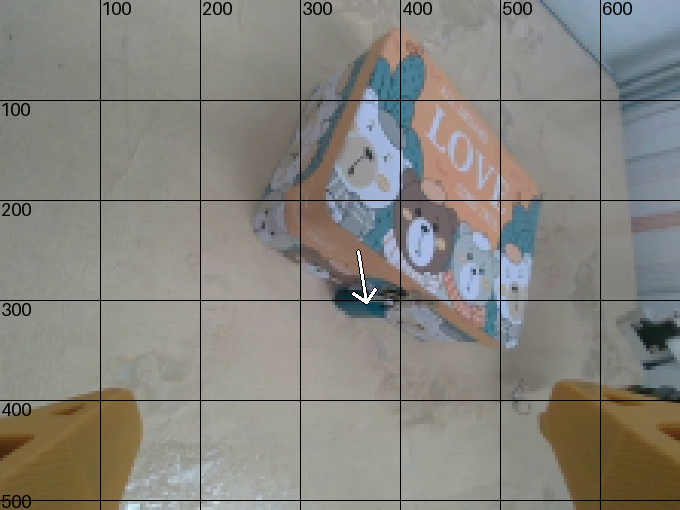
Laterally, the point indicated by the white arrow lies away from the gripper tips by 17 millimetres right.
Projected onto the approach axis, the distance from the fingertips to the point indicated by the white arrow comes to 145 millimetres.
